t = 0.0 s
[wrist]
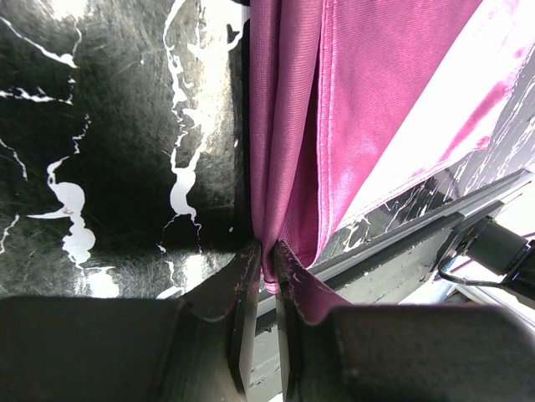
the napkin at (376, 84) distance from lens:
13.8 cm
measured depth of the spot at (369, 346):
3.6 cm
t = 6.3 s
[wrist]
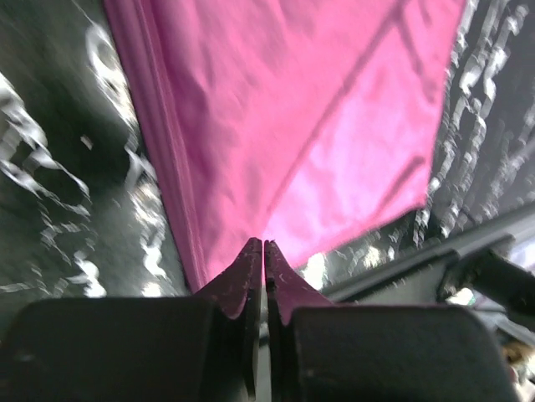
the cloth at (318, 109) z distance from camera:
20.6 cm
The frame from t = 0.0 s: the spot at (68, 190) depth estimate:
8.4 cm
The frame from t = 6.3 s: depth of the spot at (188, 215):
18.4 cm
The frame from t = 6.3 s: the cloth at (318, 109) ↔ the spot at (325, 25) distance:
4.7 cm
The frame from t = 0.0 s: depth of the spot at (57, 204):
8.4 cm
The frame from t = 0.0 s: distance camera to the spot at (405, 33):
13.2 cm
